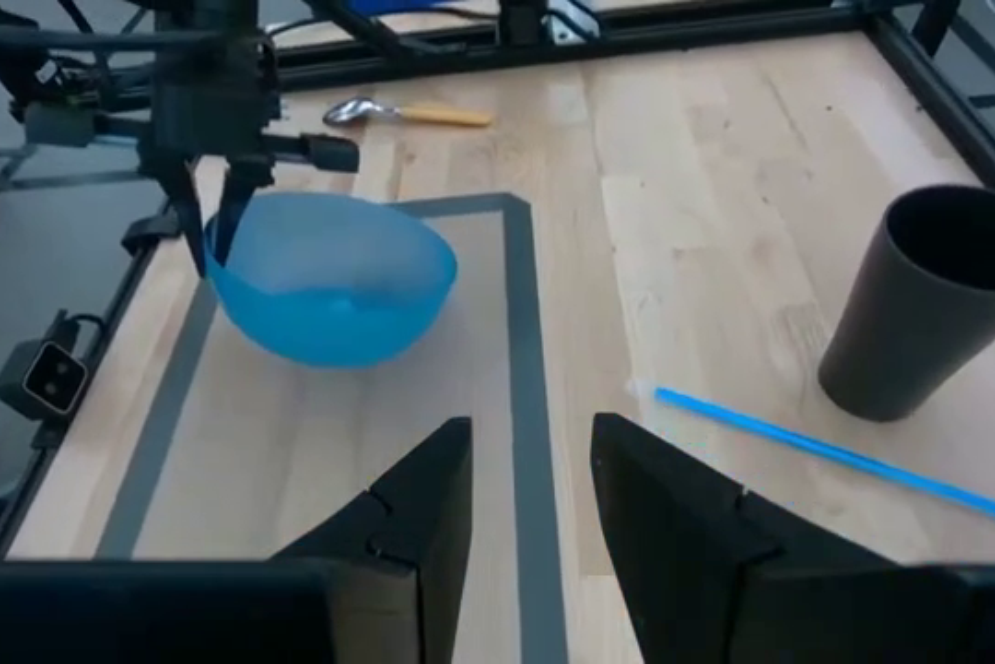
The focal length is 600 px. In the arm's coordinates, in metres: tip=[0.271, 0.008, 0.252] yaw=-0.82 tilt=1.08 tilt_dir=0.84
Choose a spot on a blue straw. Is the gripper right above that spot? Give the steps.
Blue straw: pixel (968, 498)
Where the gripper would land: below the image
Gap right in the image ≈ 0.232 m
Gap up in the image ≈ 0.092 m
Image right, in the arm's axes = (cos(yaw), sin(yaw)) = (cos(-0.82), sin(-0.82)) = (0.682, -0.731)
Image up, in the arm's axes = (-sin(yaw), cos(yaw)) = (0.731, 0.682)
Move = gap right * image right + gap up * image up = 0.232 * (0.682, -0.731) + 0.092 * (0.731, 0.682) = (0.225, -0.107) m
Goal = tip + move = (0.271, 0.008) + (0.225, -0.107) = (0.496, -0.099) m
Length of the move = sqrt(0.225^2 + (-0.107)^2) = 0.249 m
Lined up (within 0.02 m)? 0.249 >= 0.02, so no
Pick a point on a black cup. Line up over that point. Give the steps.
Black cup: pixel (942, 231)
Where the gripper would land: below the image
Gap right in the image ≈ 0.224 m
Gap up in the image ≈ 0.196 m
Image right, in the arm's axes = (cos(yaw), sin(yaw)) = (cos(-0.82), sin(-0.82)) = (0.682, -0.731)
Image up, in the arm's axes = (-sin(yaw), cos(yaw)) = (0.731, 0.682)
Move = gap right * image right + gap up * image up = 0.224 * (0.682, -0.731) + 0.196 * (0.731, 0.682) = (0.296, -0.030) m
Goal = tip + move = (0.271, 0.008) + (0.296, -0.030) = (0.567, -0.022) m
Length of the move = sqrt(0.296^2 + (-0.030)^2) = 0.298 m
Lined up before the move (within 0.02 m)? 0.298 >= 0.02, so no
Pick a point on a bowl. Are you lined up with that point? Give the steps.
Bowl: pixel (332, 283)
Where the gripper would land: below the image
Gap right in the image ≈ -0.158 m
Gap up in the image ≈ 0.285 m
Image right, in the arm's axes = (cos(yaw), sin(yaw)) = (cos(-0.82), sin(-0.82)) = (0.682, -0.731)
Image up, in the arm's axes = (-sin(yaw), cos(yaw)) = (0.731, 0.682)
Move = gap right * image right + gap up * image up = -0.158 * (0.682, -0.731) + 0.285 * (0.731, 0.682) = (0.101, 0.310) m
Goal = tip + move = (0.271, 0.008) + (0.101, 0.310) = (0.372, 0.318) m
Length of the move = sqrt(0.101^2 + 0.310^2) = 0.326 m
Lined up (within 0.02 m)? 0.326 >= 0.02, so no
